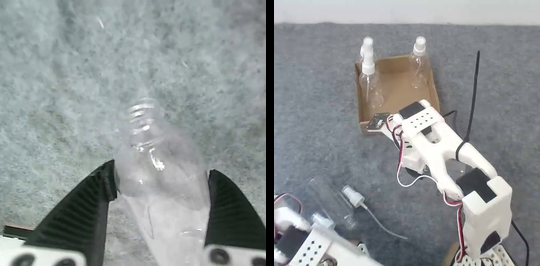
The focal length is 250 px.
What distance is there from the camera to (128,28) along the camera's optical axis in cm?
10.3

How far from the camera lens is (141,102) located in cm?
12.1

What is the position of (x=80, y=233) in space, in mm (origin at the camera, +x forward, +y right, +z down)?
(88, -18, 35)

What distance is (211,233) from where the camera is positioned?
0.08 m

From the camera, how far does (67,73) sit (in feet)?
0.39

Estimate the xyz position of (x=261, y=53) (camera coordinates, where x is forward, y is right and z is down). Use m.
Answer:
(0.097, 0.052, -0.032)

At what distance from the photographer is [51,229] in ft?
0.29

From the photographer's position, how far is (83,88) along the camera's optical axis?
12.3 cm

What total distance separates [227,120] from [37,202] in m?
0.14

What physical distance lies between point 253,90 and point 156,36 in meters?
0.05

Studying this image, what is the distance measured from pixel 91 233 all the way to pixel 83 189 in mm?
25

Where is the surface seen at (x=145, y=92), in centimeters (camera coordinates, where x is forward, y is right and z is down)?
(11.7, 0.6, -1.9)

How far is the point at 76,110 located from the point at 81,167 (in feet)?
0.13

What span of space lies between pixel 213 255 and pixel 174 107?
67 millimetres

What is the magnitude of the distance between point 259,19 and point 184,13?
28 mm

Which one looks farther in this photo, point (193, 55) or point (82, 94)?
point (82, 94)

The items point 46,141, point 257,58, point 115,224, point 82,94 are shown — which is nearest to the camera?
point 257,58

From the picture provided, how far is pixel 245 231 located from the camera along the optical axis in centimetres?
8.3

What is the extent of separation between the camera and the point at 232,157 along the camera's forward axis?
0.13 m

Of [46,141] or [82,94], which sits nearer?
[82,94]

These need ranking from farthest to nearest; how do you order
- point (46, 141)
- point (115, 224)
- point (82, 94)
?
point (115, 224) → point (46, 141) → point (82, 94)

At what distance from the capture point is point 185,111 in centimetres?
11.9

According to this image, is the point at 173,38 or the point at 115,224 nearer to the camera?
the point at 173,38
